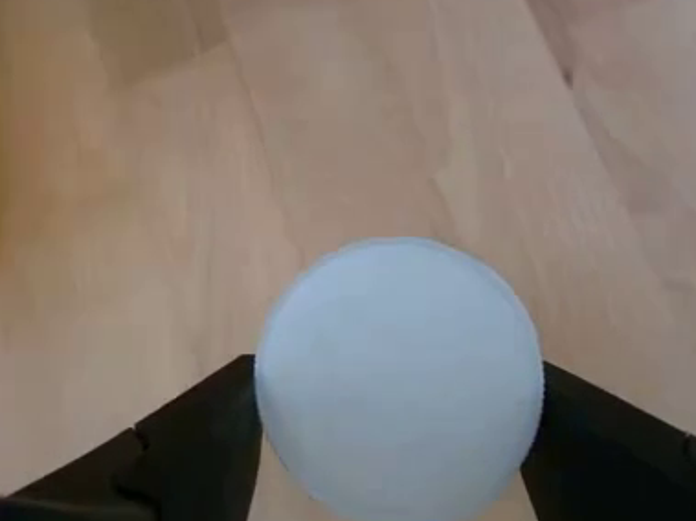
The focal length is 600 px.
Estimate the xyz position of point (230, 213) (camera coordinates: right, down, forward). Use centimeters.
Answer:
(-3.8, -1.5, 18.9)

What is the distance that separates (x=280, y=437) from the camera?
89 millimetres

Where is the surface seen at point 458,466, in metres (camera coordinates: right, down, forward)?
(0.016, 0.030, 0.087)

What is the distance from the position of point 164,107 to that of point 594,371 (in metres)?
0.158

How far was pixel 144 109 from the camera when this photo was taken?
0.662 ft

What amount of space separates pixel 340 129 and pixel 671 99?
9.7 centimetres

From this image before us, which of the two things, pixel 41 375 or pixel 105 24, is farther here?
pixel 105 24

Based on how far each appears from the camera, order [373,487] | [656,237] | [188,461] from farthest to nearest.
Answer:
1. [656,237]
2. [373,487]
3. [188,461]

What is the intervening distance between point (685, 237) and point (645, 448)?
0.118m

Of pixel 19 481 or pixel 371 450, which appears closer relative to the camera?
pixel 371 450

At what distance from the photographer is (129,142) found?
0.656 ft

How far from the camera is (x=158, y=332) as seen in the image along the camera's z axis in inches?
7.25

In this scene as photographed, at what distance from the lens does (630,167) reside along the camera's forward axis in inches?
6.92

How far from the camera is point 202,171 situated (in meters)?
0.194

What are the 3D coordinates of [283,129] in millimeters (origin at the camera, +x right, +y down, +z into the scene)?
(-21, -42, 193)

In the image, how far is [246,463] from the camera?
9.0cm

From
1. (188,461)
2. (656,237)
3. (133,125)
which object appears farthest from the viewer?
(133,125)

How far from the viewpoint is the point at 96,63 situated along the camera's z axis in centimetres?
20.9

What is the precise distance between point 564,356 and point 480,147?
6.6 centimetres

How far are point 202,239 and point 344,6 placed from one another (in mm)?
90

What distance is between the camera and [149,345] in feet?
0.602

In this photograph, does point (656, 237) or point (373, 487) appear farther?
point (656, 237)

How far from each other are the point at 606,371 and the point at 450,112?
0.088m
